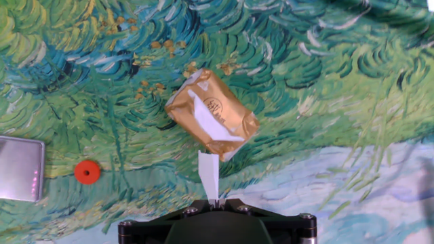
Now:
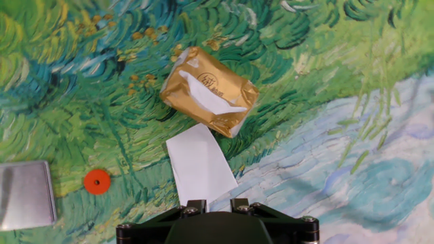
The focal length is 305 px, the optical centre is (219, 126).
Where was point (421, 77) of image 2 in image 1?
[416, 143]
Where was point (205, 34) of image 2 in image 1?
[221, 57]
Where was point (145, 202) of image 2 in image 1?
[128, 201]
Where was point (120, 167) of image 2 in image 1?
[112, 164]
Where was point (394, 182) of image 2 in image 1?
[367, 236]
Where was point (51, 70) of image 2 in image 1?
[67, 58]
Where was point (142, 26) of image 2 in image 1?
[162, 37]
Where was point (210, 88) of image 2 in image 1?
[214, 113]
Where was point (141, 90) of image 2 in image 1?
[148, 96]
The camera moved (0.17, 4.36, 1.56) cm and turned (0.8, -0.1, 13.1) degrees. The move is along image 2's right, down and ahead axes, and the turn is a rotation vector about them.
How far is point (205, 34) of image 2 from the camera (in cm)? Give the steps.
Match in image 1: (221, 57)
Lens distortion: small
Without the rotation = (221, 57) rotated by (-0.8, 0.1, -13.1) degrees = (206, 63)
Disparity in y = 63 − 34 = 29 px
Pixels from centre = 63 − 126 = -63 px
Depth = (focal length × move down − pixels from centre × move ahead) / disparity = (305 × 4.36 − (-63) × 1.56) / 29 = (1329.8 − (-98.28)) / 29 = 1428.08 / 29 = 49.2 cm
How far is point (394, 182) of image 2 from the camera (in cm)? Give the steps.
Match in image 1: (367, 236)
Lens distortion: small
Without the rotation = (367, 236) rotated by (-0.8, 0.1, -13.1) degrees = (390, 204)
Disparity in y = 204 − 182 = 22 px
Pixels from centre = 204 − 126 = 78 px
Depth = (focal length × move down − pixels from centre × move ahead) / disparity = (305 × 4.36 − 78 × 1.56) / 22 = (1329.8 − 121.68) / 22 = 1208.12 / 22 = 54.9 cm
